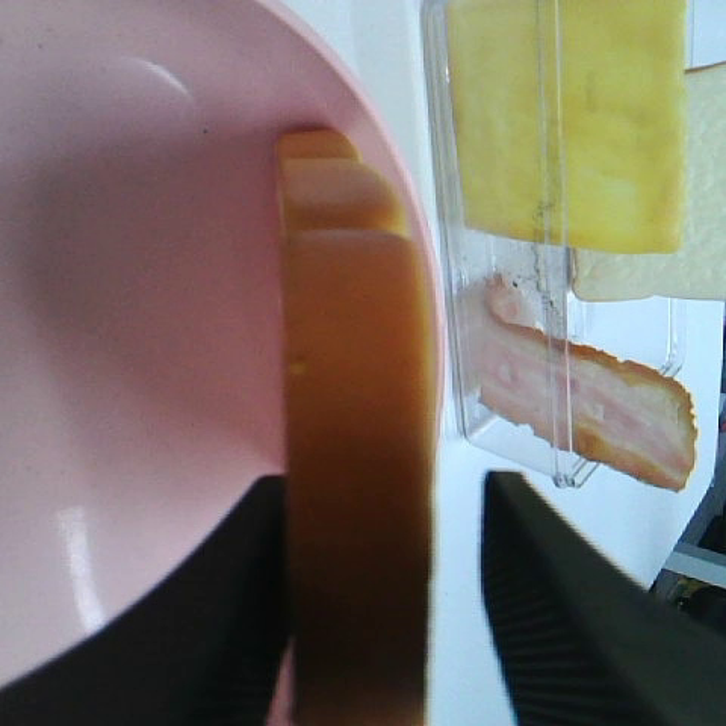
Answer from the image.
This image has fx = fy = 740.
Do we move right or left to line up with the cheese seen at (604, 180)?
Should be right.
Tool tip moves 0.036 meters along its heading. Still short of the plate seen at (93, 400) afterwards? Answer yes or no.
Yes
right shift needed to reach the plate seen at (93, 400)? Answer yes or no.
No
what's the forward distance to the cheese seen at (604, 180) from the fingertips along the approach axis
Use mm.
Estimated 132 millimeters.
